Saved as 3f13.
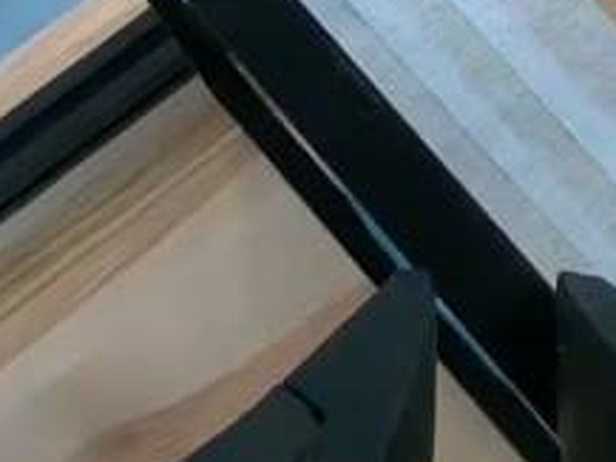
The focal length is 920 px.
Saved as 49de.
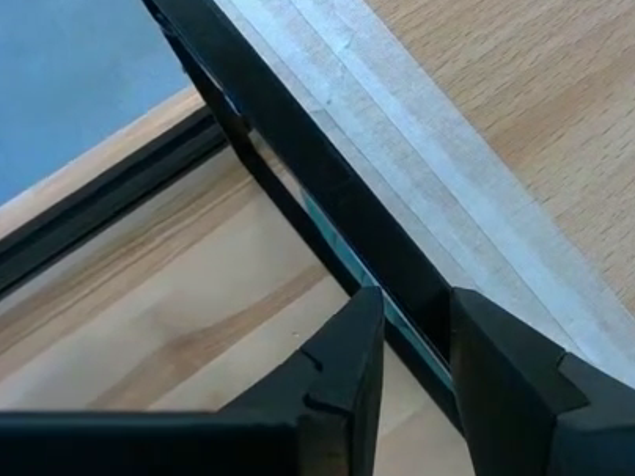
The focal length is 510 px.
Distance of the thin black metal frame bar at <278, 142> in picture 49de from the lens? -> That's 11.1 cm.
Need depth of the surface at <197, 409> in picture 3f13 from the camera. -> It's about 28.7 cm away.
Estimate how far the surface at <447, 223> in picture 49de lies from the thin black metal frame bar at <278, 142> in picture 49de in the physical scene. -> About 5.4 cm, straight-line.
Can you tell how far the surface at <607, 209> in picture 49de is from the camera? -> I'd estimate 13.5 cm.
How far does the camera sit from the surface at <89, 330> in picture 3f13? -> It's roughly 29.4 cm from the lens.
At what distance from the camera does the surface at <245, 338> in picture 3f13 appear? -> 28.7 cm, roughly.
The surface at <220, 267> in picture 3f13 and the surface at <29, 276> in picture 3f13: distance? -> Somewhere around 5.9 cm.
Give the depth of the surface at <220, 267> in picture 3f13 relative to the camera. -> The depth is 29.0 cm.
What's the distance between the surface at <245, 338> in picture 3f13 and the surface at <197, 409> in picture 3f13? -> Approximately 2.5 cm.
